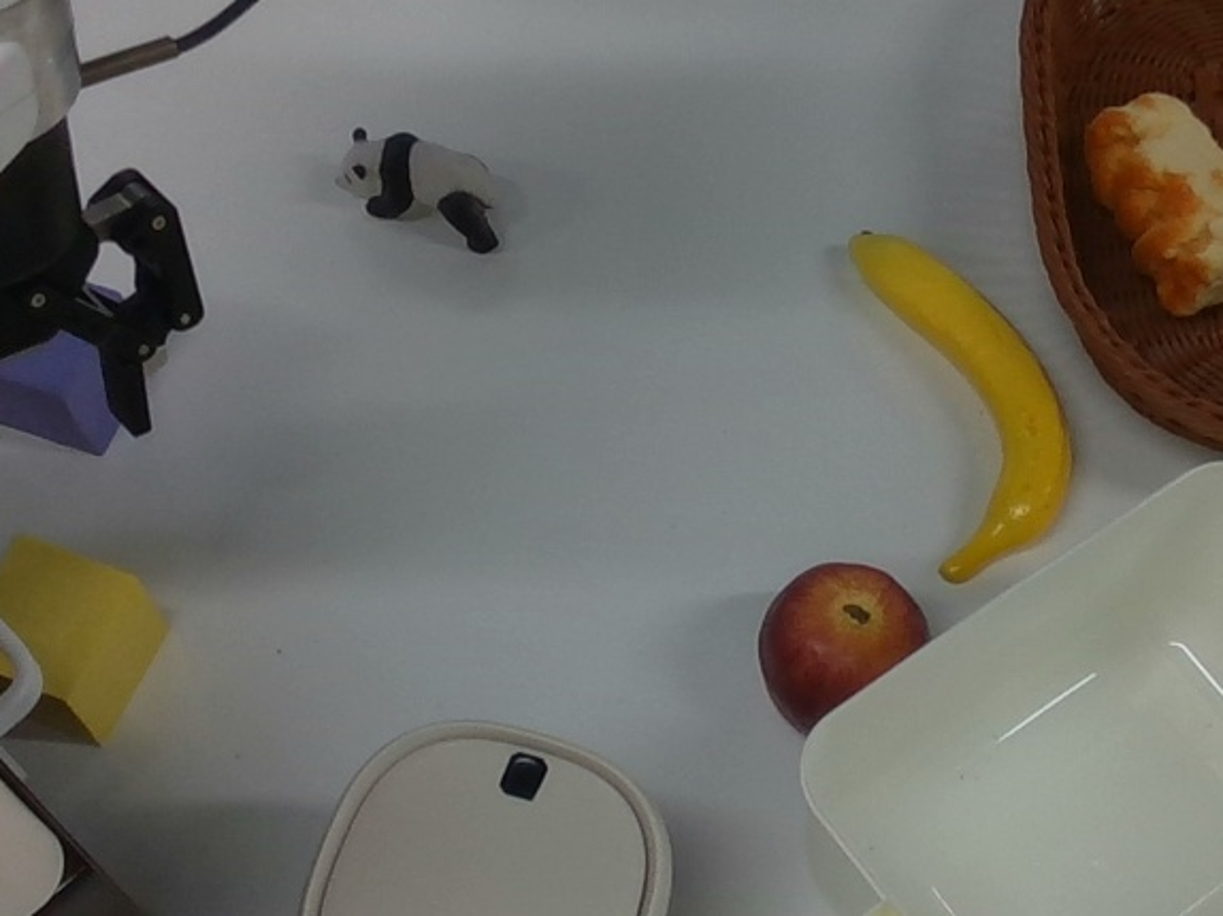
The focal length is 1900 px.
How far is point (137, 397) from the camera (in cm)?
72.5
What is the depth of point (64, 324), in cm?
67.0
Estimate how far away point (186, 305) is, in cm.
71.0
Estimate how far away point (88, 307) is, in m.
0.672
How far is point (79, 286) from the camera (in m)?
0.670
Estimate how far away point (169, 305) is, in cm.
70.4
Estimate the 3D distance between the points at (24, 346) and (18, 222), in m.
0.079
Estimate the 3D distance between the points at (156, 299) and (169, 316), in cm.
1.1
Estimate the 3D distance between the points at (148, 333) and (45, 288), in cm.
5.9
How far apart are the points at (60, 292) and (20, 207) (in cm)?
6.3
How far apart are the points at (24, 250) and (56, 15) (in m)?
0.082
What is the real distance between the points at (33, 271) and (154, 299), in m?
0.094
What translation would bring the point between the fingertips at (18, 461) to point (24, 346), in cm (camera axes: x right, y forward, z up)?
2.1, -4.9, 3.8
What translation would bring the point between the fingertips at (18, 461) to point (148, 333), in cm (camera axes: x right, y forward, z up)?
5.3, -1.4, 4.7
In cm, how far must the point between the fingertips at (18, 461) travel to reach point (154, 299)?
8.1
